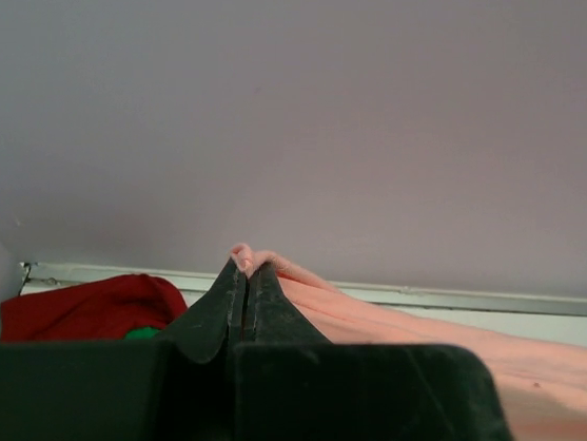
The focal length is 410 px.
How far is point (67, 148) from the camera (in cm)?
43.2
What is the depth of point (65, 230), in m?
0.56
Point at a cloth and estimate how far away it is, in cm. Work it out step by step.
Position in the image: (96, 310)
Edges: (1, 330), (180, 295)
Span in the image = sqrt((180 - 1)**2 + (330 - 295)**2) = 182 px
Physical span ~ 24.8 cm
Distance from the camera = focal length * physical span / span in the image = 410 * 24.8 / 182 = 55.9 cm
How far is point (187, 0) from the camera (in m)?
0.30
